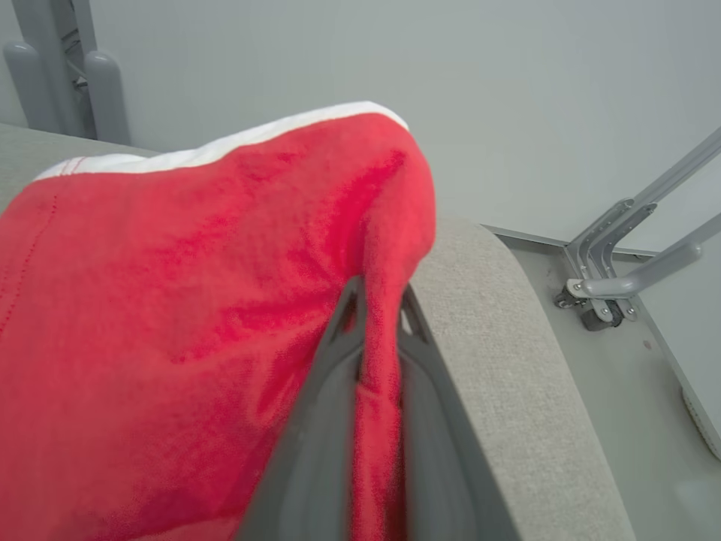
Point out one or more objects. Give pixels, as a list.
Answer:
- garment (151, 300)

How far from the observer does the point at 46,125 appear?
0.51 metres

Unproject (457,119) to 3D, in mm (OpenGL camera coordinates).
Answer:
(157, 246, -582)

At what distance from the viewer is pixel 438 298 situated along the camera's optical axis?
24.4cm

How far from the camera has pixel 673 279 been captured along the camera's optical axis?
2.565ft

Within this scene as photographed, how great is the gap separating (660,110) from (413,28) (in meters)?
0.47

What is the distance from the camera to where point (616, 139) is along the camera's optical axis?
0.63m

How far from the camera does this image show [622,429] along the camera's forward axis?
683 mm

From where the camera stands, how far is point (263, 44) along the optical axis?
0.47 m

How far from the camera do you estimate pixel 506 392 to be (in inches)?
8.59

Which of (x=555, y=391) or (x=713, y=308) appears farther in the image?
(x=713, y=308)

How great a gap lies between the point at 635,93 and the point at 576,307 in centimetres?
47.8

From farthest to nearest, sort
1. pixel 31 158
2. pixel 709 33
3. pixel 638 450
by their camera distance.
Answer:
pixel 638 450 → pixel 709 33 → pixel 31 158

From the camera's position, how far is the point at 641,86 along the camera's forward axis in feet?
1.80

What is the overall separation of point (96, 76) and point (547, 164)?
2.396 feet

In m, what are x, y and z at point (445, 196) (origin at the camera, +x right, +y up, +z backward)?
(0.170, 0.149, -0.722)

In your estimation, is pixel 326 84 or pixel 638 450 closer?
pixel 326 84

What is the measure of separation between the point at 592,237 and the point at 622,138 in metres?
0.29
